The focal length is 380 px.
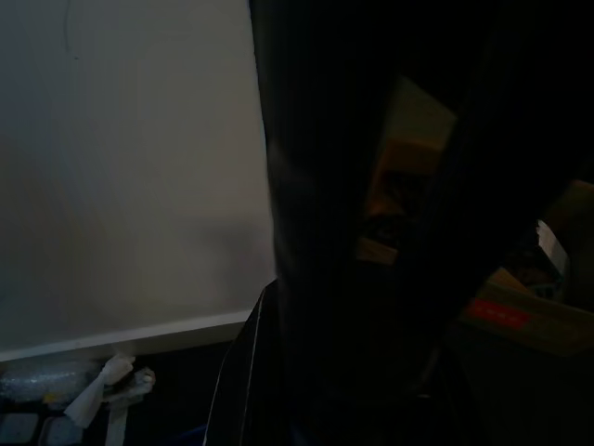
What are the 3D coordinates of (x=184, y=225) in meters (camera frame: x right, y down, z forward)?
(-0.130, 0.005, 0.439)

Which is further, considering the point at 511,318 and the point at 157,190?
the point at 511,318

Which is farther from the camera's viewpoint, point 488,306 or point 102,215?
point 488,306

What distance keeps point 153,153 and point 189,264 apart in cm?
19.6

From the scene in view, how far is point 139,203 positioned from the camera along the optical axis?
39.8 cm

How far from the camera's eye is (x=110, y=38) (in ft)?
0.87

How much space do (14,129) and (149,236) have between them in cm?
17.6

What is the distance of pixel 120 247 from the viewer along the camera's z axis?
0.45m

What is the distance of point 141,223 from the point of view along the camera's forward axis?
423 millimetres

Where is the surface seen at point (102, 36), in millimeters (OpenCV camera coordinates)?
(-136, -131, 263)

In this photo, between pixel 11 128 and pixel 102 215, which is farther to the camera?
pixel 102 215

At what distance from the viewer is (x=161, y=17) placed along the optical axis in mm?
260

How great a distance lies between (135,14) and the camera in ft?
0.84

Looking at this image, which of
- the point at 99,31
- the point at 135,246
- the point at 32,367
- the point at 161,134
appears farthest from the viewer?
the point at 32,367

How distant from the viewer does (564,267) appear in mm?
733

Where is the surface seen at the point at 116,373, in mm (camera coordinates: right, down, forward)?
(-308, 265, 644)

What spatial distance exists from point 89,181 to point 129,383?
17.47 inches

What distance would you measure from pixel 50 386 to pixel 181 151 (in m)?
0.54

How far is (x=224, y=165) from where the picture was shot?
0.38 metres

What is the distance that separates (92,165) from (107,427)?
1.662 ft

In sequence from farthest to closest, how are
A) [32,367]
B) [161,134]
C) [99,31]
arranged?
[32,367] > [161,134] > [99,31]

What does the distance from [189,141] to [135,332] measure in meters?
0.42

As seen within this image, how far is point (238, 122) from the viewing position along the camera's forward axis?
0.34m
